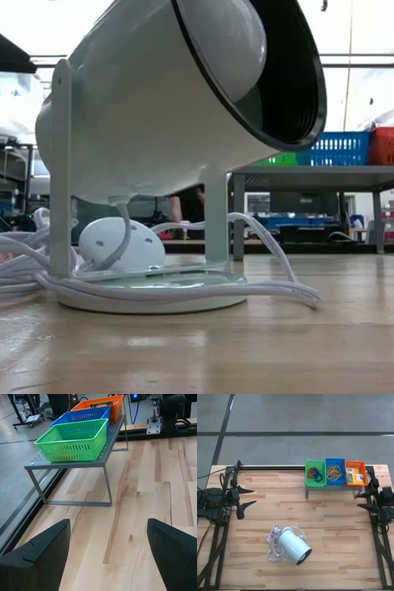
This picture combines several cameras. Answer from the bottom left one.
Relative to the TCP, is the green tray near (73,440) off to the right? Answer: No
